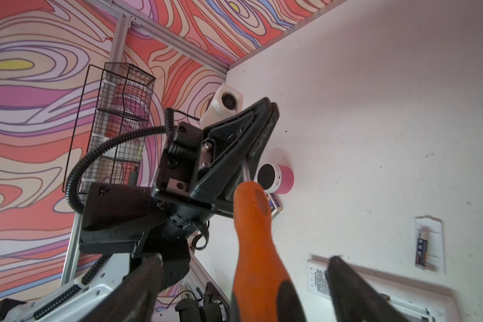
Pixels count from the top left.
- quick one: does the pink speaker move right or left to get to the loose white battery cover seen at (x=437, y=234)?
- Right
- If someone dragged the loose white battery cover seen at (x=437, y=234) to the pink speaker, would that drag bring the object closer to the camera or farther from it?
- Farther
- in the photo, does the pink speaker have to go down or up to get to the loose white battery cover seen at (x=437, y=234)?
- Down
